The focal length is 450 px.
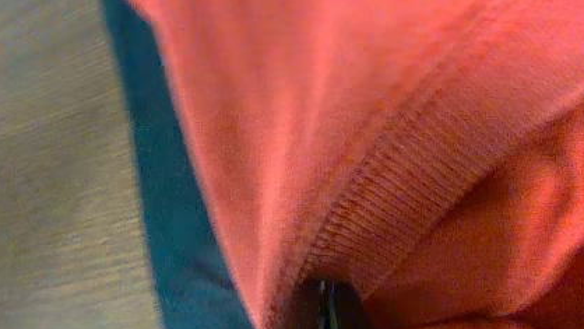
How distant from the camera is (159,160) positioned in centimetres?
17.0

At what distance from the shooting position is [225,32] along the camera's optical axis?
0.142 m

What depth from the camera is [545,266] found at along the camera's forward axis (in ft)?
0.370

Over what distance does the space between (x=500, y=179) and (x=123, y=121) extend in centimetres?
19.9

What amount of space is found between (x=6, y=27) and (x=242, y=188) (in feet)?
0.748

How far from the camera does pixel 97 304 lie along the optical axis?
259mm

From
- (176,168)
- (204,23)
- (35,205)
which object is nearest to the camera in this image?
(204,23)

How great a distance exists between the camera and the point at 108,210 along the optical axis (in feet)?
0.835

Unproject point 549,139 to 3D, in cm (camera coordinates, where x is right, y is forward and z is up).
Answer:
(6.6, 11.0, 0.6)

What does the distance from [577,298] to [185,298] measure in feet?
0.407

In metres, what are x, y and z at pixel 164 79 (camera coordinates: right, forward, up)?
(-0.046, 0.166, 0.031)

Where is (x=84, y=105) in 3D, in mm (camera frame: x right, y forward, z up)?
(-115, 259, 33)

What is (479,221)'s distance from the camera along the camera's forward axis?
0.373 feet

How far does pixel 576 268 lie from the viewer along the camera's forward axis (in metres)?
0.113

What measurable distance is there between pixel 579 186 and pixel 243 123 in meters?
0.095

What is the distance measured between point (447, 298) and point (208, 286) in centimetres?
8.1

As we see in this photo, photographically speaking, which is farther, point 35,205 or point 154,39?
point 35,205

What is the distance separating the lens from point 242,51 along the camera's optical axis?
0.139 metres

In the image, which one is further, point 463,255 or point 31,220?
point 31,220

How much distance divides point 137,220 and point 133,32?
0.109 meters

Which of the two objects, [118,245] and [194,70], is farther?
[118,245]

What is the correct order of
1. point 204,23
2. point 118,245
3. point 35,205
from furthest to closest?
point 35,205
point 118,245
point 204,23

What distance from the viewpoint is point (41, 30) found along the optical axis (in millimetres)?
270
